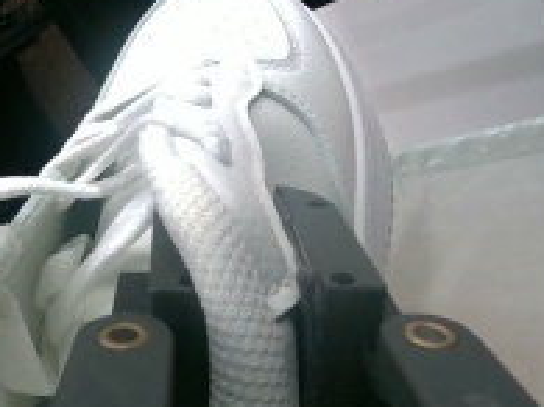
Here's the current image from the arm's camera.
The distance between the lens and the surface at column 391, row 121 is 187 cm.
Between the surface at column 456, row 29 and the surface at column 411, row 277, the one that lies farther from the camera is the surface at column 456, row 29.
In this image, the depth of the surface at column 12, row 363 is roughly 12 cm.
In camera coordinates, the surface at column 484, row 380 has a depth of 7 cm.
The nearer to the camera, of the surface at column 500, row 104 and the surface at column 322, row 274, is the surface at column 322, row 274.
